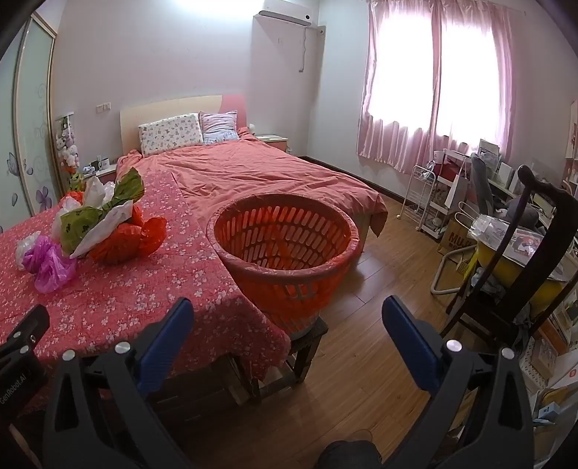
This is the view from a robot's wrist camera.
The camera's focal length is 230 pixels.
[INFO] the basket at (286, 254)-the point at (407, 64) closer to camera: the basket at (286, 254)
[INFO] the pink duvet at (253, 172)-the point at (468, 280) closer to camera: the point at (468, 280)
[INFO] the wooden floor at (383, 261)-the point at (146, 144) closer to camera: the wooden floor at (383, 261)
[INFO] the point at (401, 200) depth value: 2.36 metres
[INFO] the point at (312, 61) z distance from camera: 2.62 metres
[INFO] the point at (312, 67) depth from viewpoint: 2.68 metres
